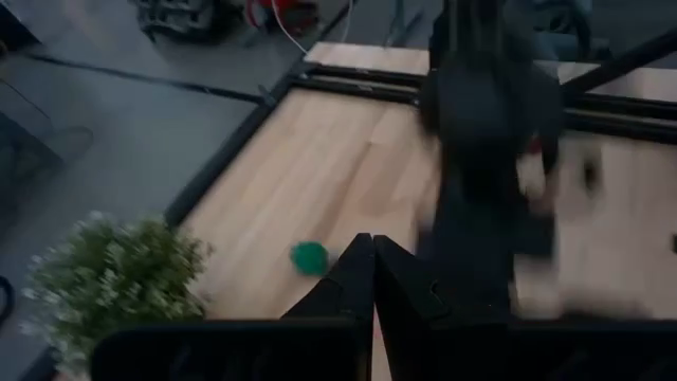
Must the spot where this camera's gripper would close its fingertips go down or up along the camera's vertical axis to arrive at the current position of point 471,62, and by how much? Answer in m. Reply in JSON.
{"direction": "up", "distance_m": 0.091}

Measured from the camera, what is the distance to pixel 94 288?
332mm

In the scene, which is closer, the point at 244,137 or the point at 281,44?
the point at 244,137

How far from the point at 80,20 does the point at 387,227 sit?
516.2 cm

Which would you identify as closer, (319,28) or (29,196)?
(29,196)

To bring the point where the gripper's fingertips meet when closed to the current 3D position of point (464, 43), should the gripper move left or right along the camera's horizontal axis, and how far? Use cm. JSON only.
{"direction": "right", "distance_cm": 6.1}

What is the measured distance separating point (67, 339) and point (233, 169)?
0.411 m

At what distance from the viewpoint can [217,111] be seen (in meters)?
2.357

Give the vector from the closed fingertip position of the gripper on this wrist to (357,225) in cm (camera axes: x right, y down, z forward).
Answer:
(1.6, 3.2, 43.5)

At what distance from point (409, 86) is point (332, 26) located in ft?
7.480

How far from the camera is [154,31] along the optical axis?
3.120 m

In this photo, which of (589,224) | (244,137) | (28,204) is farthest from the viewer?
(28,204)

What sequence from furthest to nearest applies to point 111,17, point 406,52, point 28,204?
point 111,17 > point 28,204 > point 406,52

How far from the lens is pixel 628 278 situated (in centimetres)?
41.8

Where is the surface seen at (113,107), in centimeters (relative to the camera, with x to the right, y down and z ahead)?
(-179.3, -68.0, 268.2)

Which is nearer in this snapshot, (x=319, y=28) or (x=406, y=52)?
(x=406, y=52)

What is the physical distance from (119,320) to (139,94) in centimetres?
289.9

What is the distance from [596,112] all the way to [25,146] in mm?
3171

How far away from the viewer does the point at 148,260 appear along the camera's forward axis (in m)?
0.378

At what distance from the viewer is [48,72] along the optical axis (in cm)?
333.0

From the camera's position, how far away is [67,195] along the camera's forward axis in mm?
2149

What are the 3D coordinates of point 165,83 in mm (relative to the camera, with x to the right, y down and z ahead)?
(-1414, -892, 2749)

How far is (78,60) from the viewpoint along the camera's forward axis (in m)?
3.360

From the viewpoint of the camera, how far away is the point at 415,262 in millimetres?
84

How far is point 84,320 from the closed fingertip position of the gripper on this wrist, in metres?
0.354

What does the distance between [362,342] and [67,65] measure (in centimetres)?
447.5

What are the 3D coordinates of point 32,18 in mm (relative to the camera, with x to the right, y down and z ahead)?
(-3626, -2058, 4003)
